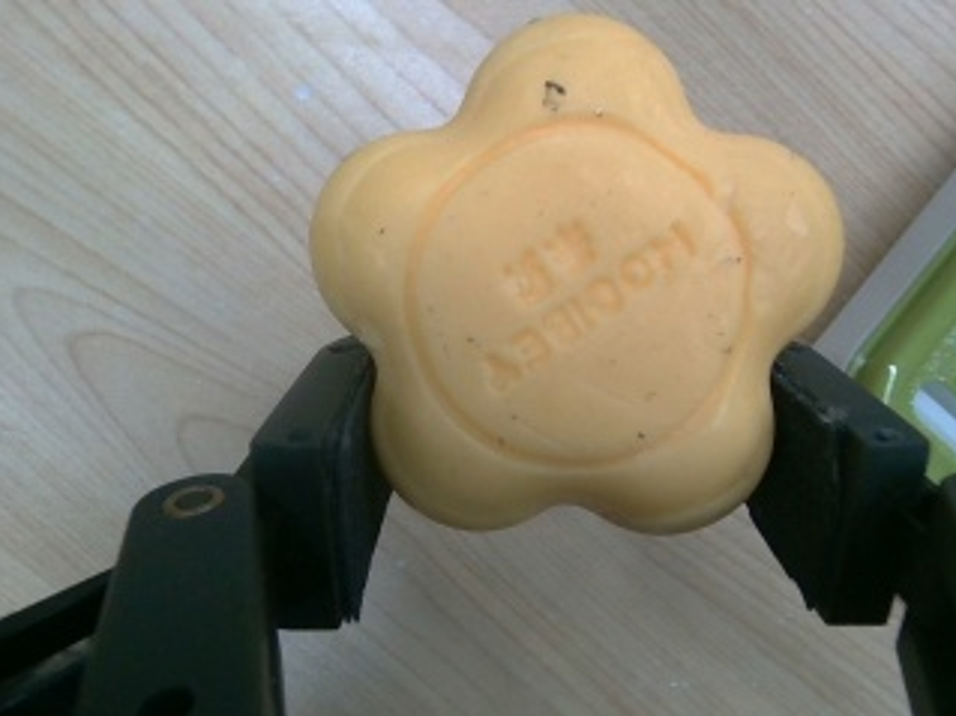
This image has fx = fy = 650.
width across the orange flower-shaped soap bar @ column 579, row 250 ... 6 centimetres
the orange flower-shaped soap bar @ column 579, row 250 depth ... 7 centimetres
